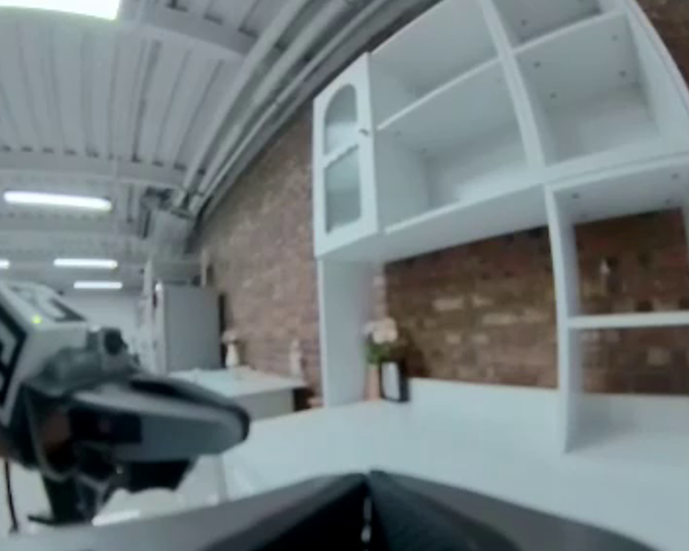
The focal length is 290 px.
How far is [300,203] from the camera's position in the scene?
1.778m

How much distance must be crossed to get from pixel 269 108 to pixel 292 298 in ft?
4.303

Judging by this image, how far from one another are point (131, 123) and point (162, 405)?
121.39 inches

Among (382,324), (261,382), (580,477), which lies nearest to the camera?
(580,477)

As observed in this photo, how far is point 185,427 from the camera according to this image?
12.5 cm

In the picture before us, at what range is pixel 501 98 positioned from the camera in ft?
2.162

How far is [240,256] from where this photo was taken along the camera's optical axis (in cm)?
250.5

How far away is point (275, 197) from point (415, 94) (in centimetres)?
128.3

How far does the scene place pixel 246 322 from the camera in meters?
2.311

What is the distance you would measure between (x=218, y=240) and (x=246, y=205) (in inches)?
30.10

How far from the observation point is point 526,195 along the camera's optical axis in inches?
20.64

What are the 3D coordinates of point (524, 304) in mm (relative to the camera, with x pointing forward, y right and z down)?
(739, 514, 70)

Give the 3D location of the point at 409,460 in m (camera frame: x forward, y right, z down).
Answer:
(0.470, 0.122, 0.350)

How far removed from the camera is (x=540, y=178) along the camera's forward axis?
1.549 feet

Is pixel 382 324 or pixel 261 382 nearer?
pixel 382 324

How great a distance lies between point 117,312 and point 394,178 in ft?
17.811

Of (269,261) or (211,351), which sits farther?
(211,351)

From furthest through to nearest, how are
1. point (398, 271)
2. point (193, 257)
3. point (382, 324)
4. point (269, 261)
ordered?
point (193, 257)
point (269, 261)
point (398, 271)
point (382, 324)

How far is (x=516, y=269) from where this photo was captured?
772 millimetres

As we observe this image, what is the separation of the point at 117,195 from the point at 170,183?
117.4cm

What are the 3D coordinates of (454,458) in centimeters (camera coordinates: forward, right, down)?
(45.1, 20.7, 34.0)

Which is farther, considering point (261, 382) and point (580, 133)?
point (261, 382)

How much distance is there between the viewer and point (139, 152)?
268.9 centimetres
